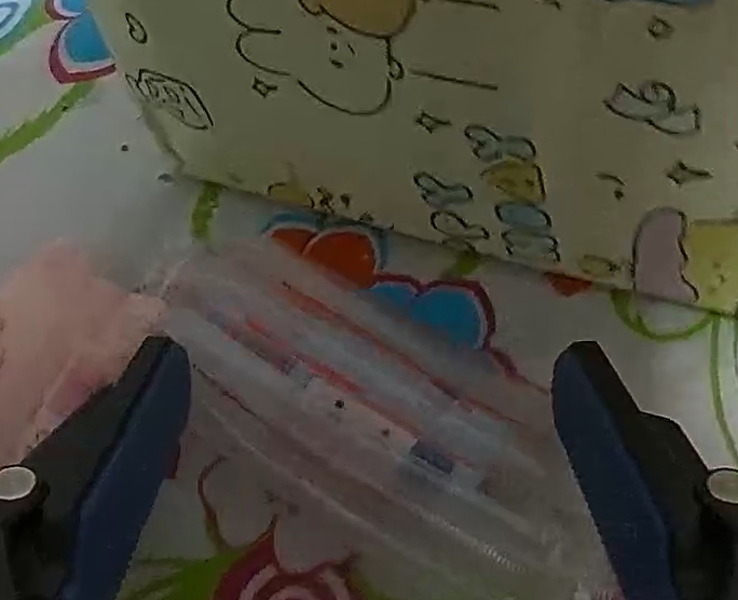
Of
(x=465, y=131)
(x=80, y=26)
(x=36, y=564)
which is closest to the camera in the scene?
(x=36, y=564)

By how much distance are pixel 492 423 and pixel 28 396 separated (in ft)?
0.321

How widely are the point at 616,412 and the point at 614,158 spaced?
1.68 inches

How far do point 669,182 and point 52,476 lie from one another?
10.7 centimetres

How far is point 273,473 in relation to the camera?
13.2 cm

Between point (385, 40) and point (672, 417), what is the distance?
3.84 inches

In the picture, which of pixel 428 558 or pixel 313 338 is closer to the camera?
pixel 428 558

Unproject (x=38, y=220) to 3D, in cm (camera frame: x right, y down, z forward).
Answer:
(-9.0, -1.9, 16.5)

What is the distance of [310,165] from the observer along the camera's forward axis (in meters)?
0.133

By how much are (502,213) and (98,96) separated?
0.132 meters

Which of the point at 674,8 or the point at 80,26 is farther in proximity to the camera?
the point at 80,26

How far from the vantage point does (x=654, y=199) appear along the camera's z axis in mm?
110

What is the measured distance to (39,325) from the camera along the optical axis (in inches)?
5.38

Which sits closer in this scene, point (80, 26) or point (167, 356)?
point (167, 356)

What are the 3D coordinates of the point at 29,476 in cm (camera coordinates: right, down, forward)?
(-4.5, 2.6, 8.0)

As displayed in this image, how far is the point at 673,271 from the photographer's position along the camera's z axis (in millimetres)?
126

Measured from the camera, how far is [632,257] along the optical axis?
12.6 cm

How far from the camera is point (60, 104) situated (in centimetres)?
18.6

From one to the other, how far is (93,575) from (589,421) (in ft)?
0.240

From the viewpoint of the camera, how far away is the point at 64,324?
0.138 meters

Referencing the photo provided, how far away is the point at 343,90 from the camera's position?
0.362ft

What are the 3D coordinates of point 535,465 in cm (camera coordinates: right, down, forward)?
(3.3, 3.4, 12.9)

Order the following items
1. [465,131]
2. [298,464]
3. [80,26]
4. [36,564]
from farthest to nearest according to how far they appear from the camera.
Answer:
[80,26] → [298,464] → [465,131] → [36,564]
